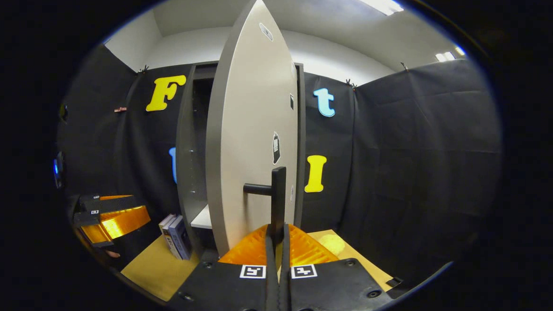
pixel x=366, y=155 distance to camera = 0.980 metres.
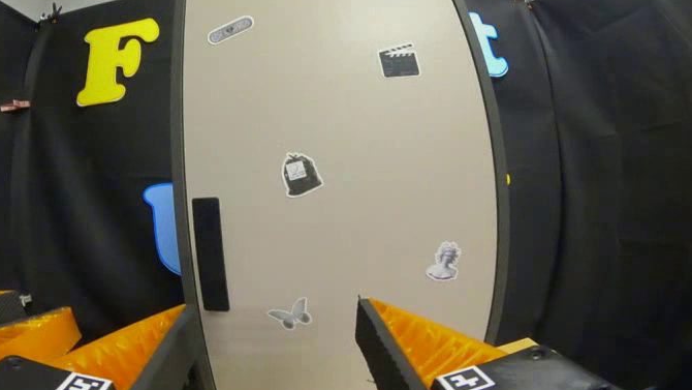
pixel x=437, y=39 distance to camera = 0.355 metres.
